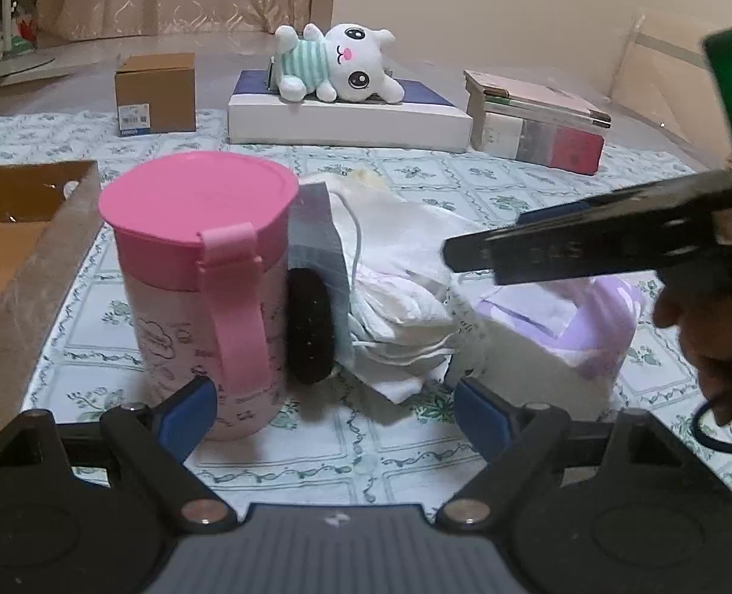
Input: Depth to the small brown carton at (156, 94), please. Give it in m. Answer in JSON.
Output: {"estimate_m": 0.553}
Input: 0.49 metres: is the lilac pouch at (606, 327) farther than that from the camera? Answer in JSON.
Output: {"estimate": false}
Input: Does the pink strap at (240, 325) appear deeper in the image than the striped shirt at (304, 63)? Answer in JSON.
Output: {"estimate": false}
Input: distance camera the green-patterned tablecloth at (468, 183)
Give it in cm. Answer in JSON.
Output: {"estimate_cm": 55.5}
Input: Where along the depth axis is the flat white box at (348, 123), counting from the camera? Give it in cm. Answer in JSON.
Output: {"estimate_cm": 59.3}
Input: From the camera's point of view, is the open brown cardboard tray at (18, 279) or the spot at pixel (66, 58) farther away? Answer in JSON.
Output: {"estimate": "spot at pixel (66, 58)"}
